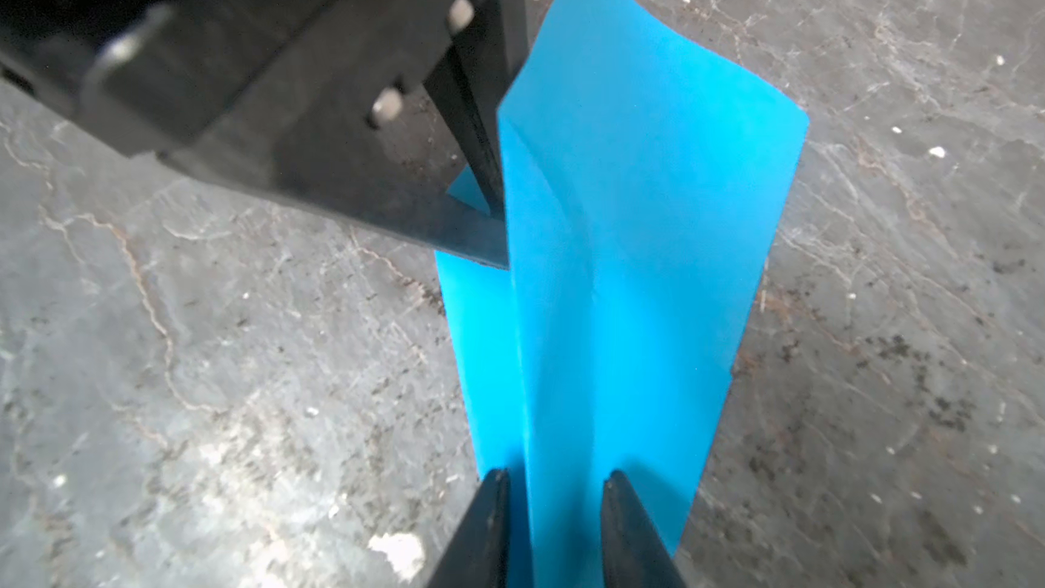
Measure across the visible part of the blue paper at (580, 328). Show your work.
Real size ≈ 17.2 cm
Opposite edges: (511, 557), (671, 31)
Size in pixels = √((671 − 511)² + (557 − 31)²) = 550 px
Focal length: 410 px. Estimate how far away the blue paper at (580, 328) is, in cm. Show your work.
Depth = focal length × real size ÷ size in pixels = 410 × 17.2 ÷ 550 = 12.8 cm
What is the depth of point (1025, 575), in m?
0.105
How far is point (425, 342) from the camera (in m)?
0.111
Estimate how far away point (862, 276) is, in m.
0.132
